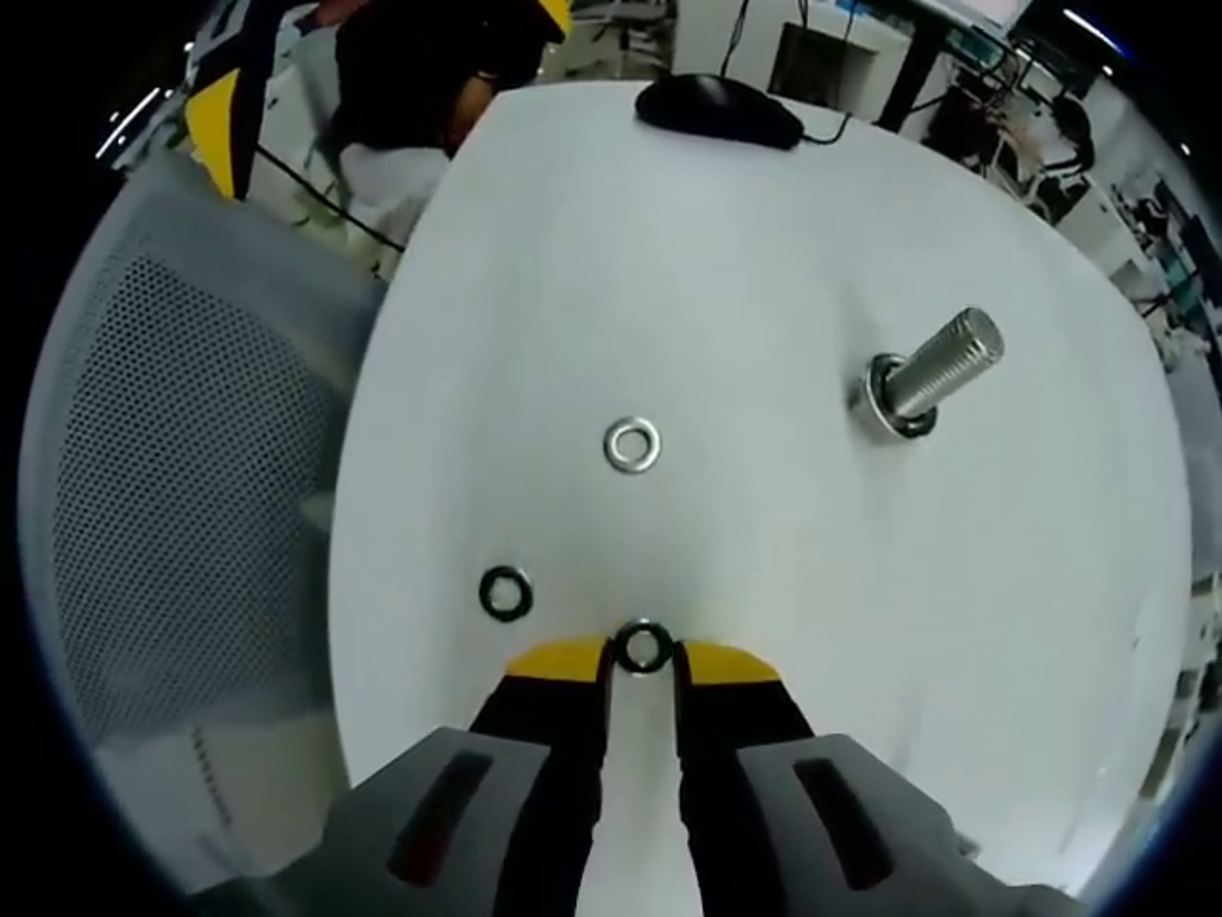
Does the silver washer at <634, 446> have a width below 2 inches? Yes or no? yes
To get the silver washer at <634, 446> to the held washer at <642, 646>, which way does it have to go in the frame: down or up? down
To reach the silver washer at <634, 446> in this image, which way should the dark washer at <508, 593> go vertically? up
